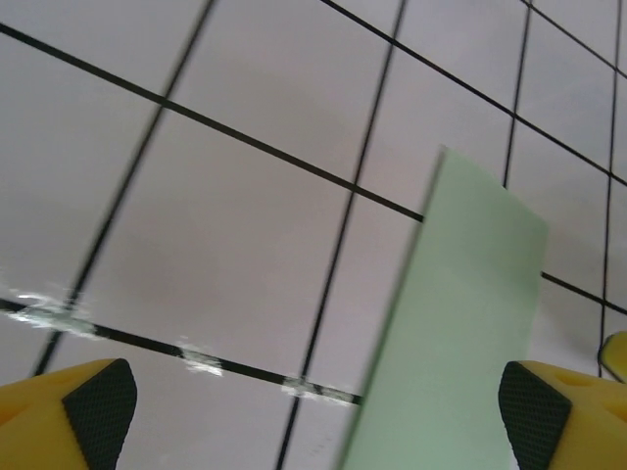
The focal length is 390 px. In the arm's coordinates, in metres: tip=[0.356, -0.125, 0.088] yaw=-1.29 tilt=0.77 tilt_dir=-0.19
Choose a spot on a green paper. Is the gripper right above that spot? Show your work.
Green paper: pixel (466, 298)
Going straight down, the gripper lands at: (239, 352)
Gap right in the image ≈ 0.127 m
Gap up in the image ≈ 0.026 m
Image right, in the arm's axes = (cos(yaw), sin(yaw)) = (cos(-1.29), sin(-1.29)) = (0.277, -0.961)
Image up, in the arm's axes = (-sin(yaw), cos(yaw)) = (0.961, 0.277)
Move = gap right * image right + gap up * image up = 0.127 * (0.277, -0.961) + 0.026 * (0.961, 0.277) = (0.060, -0.115) m
Target = tip + move = (0.356, -0.125) + (0.060, -0.115) = (0.416, -0.240) m
Distance to move = sqrt(0.060^2 + (-0.115)^2) = 0.130 m
Lined up (within 0.02 m)? 0.130 >= 0.02, so no
